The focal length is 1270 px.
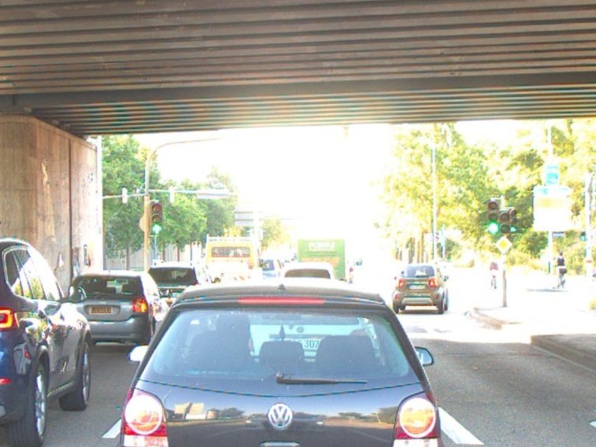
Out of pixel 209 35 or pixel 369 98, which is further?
pixel 369 98

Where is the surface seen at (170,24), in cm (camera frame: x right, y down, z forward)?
(-198, -293, 1965)

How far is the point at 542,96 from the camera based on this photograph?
30.1m

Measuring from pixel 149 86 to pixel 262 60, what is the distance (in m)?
4.01

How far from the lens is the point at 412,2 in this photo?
18.7 meters

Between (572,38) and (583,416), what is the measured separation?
377 inches

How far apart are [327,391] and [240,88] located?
2428 centimetres

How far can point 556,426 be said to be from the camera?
1277 cm

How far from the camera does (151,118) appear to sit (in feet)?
110

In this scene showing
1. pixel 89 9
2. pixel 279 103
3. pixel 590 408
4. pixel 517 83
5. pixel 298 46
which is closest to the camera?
pixel 590 408

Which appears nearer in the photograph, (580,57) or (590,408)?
(590,408)

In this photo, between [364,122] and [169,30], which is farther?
[364,122]

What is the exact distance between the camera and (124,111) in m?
31.7

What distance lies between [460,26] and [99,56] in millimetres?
6546

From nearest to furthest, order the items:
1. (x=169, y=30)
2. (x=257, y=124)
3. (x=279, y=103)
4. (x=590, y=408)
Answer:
(x=590, y=408) < (x=169, y=30) < (x=279, y=103) < (x=257, y=124)

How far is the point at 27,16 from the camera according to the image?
1882 centimetres

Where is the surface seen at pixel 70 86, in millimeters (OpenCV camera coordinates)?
(-4869, -2785, 27068)

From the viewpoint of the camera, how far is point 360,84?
28877 mm

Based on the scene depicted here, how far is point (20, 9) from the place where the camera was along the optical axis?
732 inches

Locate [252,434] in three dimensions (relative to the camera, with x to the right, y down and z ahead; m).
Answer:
(-0.20, 0.87, 5.49)

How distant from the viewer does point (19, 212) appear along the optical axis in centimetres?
2938

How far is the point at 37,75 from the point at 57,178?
23.6 ft

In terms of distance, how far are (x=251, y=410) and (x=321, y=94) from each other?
77.4ft
